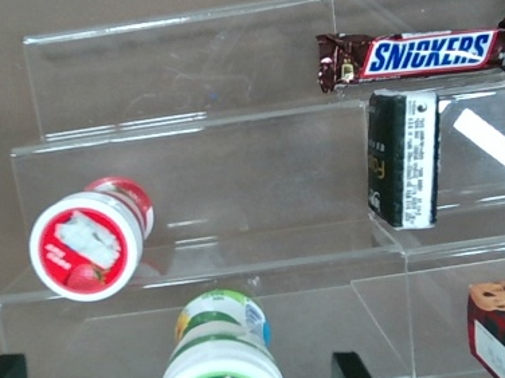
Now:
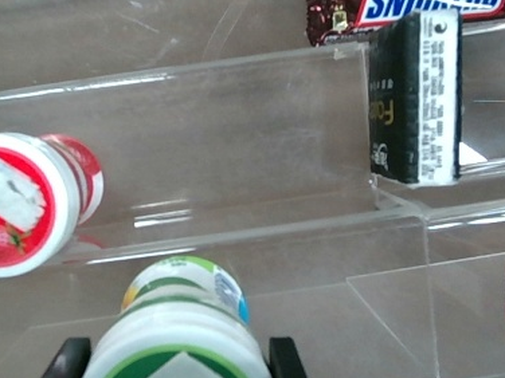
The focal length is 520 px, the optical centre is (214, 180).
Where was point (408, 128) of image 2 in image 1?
[395, 185]
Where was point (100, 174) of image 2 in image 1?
[151, 209]
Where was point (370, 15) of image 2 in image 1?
[373, 68]
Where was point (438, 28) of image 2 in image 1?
[420, 108]
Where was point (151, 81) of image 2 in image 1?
[191, 131]
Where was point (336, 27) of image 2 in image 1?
[344, 77]
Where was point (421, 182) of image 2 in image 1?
[404, 226]
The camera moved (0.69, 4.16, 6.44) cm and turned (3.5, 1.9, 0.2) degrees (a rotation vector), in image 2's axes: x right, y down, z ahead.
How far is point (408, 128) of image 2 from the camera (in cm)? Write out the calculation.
Same point in image 1: (395, 185)
Lens distortion: small
With the camera's turn undone = (395, 185) rotated by (-3.5, -1.9, -0.2) degrees = (376, 216)
Shift in y = 216 - 128 = 88 px
Pixels from centre = 216 - 180 = 36 px
Depth = (focal length * move down - pixels from centre * move ahead) / shift = (520 * 4.16 - 36 * 6.44) / 88 = (2163.2 - 231.84) / 88 = 1931.36 / 88 = 21.9 cm
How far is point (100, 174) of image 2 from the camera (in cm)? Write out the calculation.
Same point in image 1: (151, 209)
Lens distortion: small
With the camera's turn undone = (151, 209) rotated by (-3.5, -1.9, -0.2) degrees = (133, 241)
Shift in y = 241 - 174 = 67 px
Pixels from centre = 241 - 180 = 61 px
Depth = (focal length * move down - pixels from centre * move ahead) / shift = (520 * 4.16 - 61 * 6.44) / 67 = (2163.2 - 392.84) / 67 = 1770.36 / 67 = 26.4 cm
